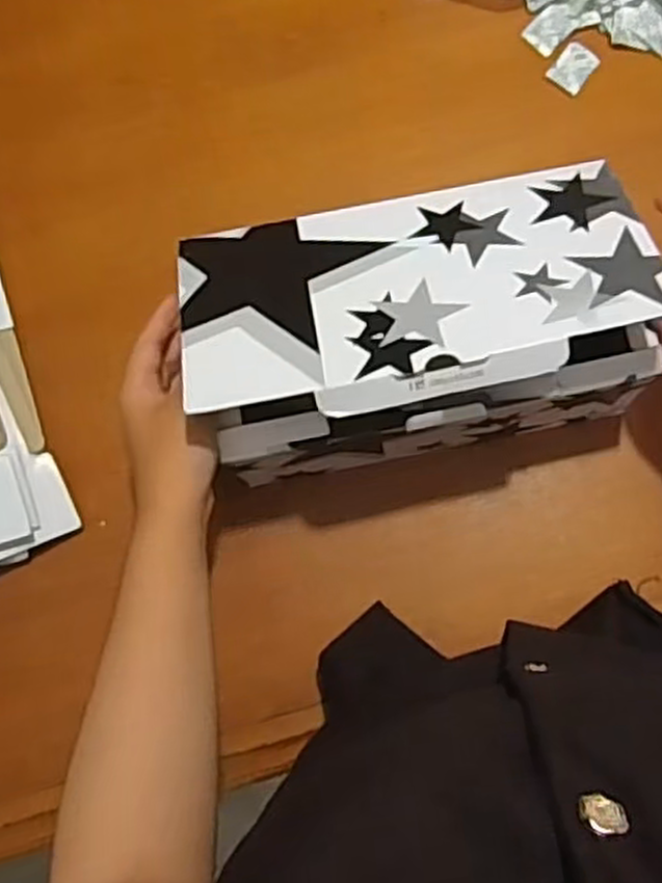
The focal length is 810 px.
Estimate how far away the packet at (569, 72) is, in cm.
65.6
